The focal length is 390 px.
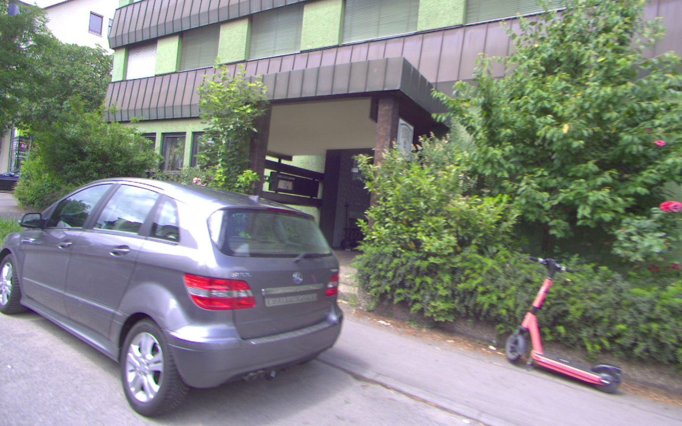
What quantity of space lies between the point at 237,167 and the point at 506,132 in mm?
5131

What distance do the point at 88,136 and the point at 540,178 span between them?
1182 cm

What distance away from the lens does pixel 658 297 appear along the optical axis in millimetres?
4142

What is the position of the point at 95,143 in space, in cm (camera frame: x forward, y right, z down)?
(1156, -708, -193)

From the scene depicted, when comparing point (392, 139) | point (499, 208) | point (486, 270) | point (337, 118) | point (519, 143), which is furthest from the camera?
point (337, 118)

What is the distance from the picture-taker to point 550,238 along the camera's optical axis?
6.19m

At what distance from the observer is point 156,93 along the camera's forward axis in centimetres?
1401

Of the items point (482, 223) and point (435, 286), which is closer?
point (435, 286)

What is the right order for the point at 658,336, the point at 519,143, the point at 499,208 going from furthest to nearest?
1. the point at 519,143
2. the point at 499,208
3. the point at 658,336

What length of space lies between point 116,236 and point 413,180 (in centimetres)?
393

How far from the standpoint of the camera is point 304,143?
7291 millimetres

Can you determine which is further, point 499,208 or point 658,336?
point 499,208

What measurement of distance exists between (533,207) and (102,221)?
554 centimetres

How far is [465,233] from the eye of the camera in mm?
5356

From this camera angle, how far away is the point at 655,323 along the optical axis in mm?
4008

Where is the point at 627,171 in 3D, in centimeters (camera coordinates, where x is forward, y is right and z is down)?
(657, 500, -70)

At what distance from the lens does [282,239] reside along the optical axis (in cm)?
350

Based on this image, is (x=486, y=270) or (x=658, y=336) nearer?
(x=658, y=336)

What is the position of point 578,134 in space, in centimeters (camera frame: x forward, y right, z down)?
(482, 302, -96)

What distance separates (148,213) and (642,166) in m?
6.14

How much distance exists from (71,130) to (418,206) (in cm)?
1003

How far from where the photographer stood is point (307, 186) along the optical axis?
9.38 m

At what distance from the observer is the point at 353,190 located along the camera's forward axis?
11050 millimetres
